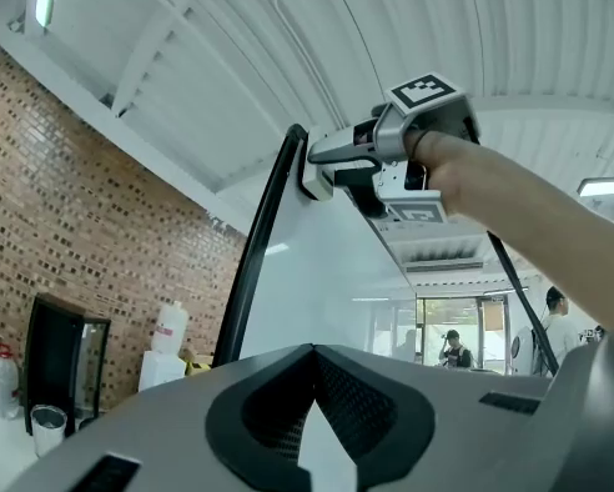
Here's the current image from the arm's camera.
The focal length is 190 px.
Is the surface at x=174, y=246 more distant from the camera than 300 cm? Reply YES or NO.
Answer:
NO
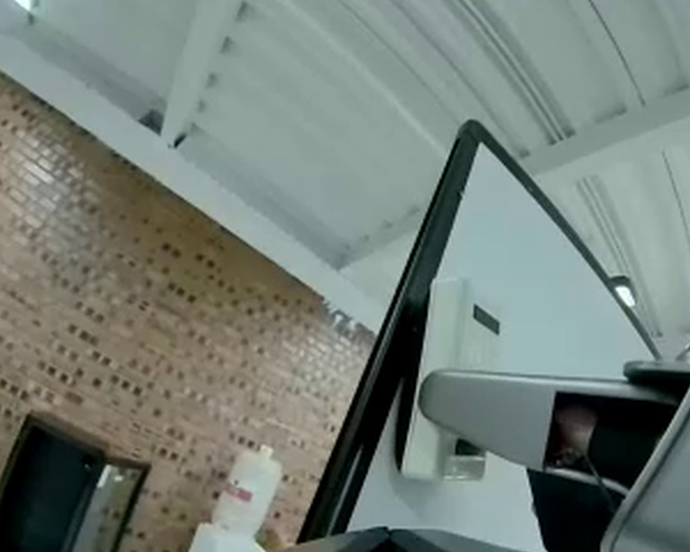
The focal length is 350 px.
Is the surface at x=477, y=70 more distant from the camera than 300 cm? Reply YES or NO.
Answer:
NO
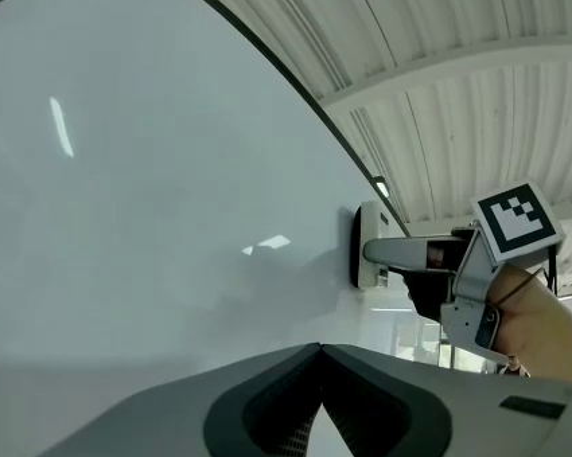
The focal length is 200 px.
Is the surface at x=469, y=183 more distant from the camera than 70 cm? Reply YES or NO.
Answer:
YES
